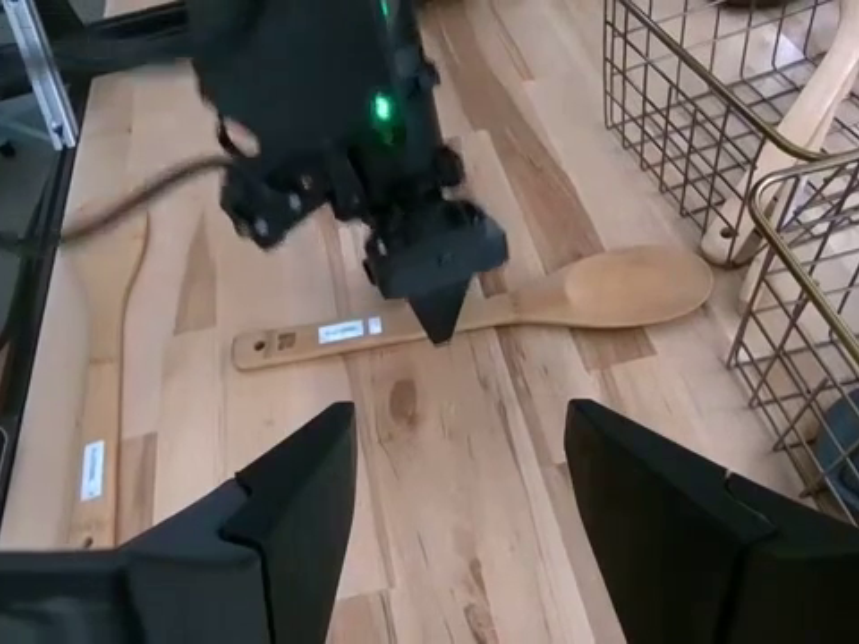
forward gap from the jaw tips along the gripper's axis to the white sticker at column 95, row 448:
209 mm.
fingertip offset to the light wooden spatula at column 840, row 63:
268 mm right, 83 mm up and 318 mm forward.
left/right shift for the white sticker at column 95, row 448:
208 mm left.
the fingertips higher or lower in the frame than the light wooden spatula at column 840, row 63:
Lower.
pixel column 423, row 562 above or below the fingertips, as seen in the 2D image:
Below.
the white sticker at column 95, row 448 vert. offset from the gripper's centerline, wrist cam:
141 mm down.
